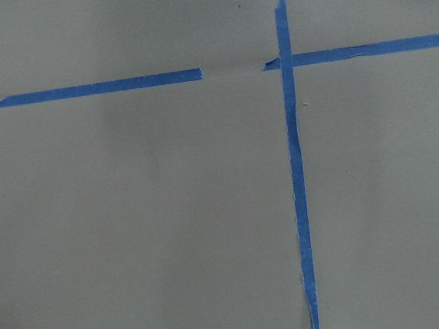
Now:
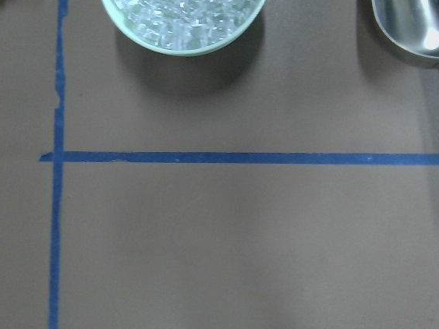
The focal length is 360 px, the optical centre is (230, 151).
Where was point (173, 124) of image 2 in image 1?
[419, 4]
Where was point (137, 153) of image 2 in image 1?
[380, 43]
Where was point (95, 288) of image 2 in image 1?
[347, 204]
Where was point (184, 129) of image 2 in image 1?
[433, 8]
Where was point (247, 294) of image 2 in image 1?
out of view
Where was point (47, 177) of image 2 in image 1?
[275, 87]
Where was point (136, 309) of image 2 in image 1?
[399, 223]
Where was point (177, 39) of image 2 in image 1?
out of view
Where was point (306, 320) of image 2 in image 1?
out of view
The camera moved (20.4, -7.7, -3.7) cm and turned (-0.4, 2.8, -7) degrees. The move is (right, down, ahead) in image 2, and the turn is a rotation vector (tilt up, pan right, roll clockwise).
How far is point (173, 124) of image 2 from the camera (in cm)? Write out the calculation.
Same point in image 1: (419, 4)
Lens distortion: small
With the camera's turn undone = (419, 4) rotated by (0.4, -2.8, 7) degrees = (414, 27)
Parallax in x = 414 - 173 = 241 px
Pixels from centre = 414 - 230 = 184 px
Depth = (focal length × move right - pixels from centre × move ahead) / parallax = (360 × 20.4 - 184 × (-3.7)) / 241 = (7344 - (-680.8)) / 241 = 8024.8 / 241 = 33.3 cm
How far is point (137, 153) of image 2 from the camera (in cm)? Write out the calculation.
Same point in image 1: (380, 43)
Lens distortion: small
With the camera's turn undone = (380, 43) rotated by (0.4, -2.8, 7) degrees = (372, 60)
Parallax in x = 372 - 137 = 235 px
Pixels from centre = 372 - 230 = 142 px
Depth = (focal length × move right - pixels from centre × move ahead) / parallax = (360 × 20.4 - 142 × (-3.7)) / 235 = (7344 - (-525.4)) / 235 = 7869.4 / 235 = 33.5 cm
